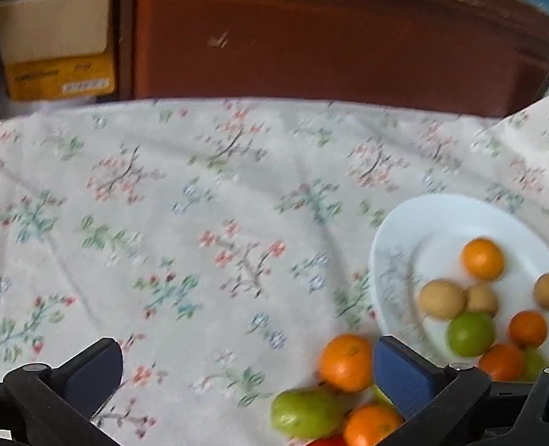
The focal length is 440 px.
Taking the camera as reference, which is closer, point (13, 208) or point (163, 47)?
point (13, 208)

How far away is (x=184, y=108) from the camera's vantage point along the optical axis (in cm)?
34.8

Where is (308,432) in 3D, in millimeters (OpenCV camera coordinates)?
(18, 103, 197)

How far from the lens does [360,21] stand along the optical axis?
1.065 ft

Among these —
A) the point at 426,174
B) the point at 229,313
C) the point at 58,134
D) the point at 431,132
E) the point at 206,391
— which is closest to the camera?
the point at 206,391

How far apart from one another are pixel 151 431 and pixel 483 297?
0.726 ft

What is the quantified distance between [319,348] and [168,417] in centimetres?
9.6

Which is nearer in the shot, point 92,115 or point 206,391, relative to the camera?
point 206,391

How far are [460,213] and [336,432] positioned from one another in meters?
0.21

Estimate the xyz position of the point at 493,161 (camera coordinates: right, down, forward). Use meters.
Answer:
(0.229, -0.065, 0.412)

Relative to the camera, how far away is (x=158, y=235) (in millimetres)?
275

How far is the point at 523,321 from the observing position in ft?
0.86

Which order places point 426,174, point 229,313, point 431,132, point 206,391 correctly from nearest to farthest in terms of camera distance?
point 206,391
point 229,313
point 426,174
point 431,132

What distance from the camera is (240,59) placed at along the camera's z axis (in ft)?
1.09

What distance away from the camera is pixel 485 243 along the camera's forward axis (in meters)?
0.29

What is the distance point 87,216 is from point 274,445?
18.5cm

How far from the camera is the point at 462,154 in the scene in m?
0.41

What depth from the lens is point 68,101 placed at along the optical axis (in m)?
0.46

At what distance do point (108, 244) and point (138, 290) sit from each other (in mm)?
39

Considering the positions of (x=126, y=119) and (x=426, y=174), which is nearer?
(x=126, y=119)

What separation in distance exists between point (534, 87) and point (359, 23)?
24.6 centimetres

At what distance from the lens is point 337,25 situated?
324 millimetres

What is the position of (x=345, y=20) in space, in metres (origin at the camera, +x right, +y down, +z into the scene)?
(0.058, -0.163, 0.321)
